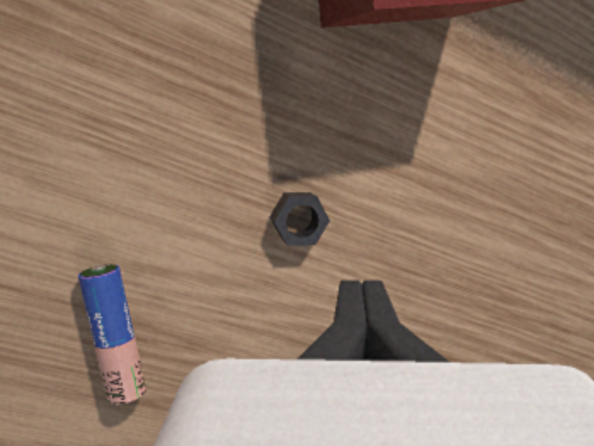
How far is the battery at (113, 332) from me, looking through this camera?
0.219 m
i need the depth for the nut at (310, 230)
0.238 m
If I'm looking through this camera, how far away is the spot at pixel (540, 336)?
0.284 m
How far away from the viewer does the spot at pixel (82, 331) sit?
0.230 m
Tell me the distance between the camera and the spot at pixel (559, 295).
0.282 m
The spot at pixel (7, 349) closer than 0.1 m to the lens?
no
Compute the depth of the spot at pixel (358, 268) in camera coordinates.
0.253 m
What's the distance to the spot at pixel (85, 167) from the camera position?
0.219 m
